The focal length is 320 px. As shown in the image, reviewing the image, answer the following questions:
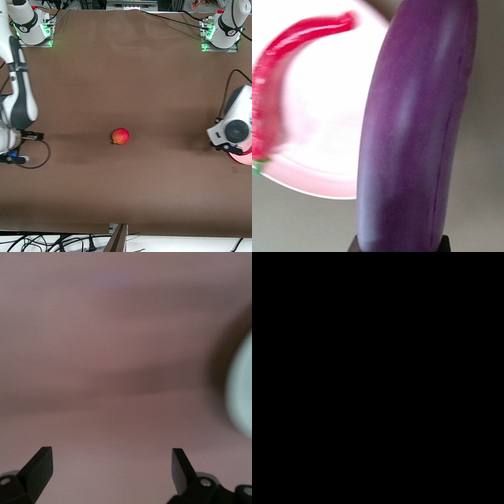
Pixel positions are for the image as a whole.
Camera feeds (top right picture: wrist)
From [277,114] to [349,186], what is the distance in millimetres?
89

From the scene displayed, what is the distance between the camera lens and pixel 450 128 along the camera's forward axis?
12.2 cm

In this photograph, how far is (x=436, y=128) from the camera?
117 mm

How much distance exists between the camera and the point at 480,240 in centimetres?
32.6

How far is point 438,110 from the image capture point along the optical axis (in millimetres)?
115

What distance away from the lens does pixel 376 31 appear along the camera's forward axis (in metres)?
0.218

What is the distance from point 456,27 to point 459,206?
0.229 meters

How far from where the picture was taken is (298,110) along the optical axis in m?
0.286

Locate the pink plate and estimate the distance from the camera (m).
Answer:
[319, 153], 0.306 m

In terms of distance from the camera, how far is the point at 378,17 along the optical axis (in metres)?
0.202

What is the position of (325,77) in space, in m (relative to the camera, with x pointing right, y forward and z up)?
(-0.040, 0.258, 0.037)

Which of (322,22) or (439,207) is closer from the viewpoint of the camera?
(439,207)

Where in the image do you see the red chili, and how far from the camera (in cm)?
(276, 95), 28.3 cm

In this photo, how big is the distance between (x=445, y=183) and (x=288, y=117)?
0.649 ft

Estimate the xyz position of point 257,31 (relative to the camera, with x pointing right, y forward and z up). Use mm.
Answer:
(-87, 251, 69)

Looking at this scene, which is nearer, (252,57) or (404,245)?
(404,245)

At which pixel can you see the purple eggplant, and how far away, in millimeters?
(414, 136), 115 millimeters

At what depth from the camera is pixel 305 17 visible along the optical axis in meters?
0.234

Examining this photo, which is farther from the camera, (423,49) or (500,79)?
(500,79)

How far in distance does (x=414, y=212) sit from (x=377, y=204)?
0.048 ft
